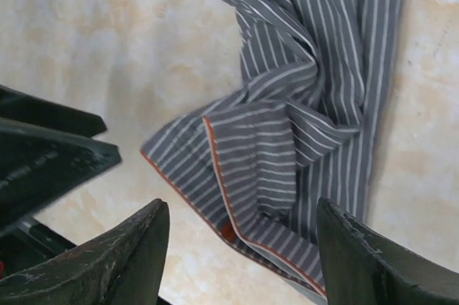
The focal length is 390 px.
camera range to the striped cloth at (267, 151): 8.6in
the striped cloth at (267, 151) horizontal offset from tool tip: 0.5in right
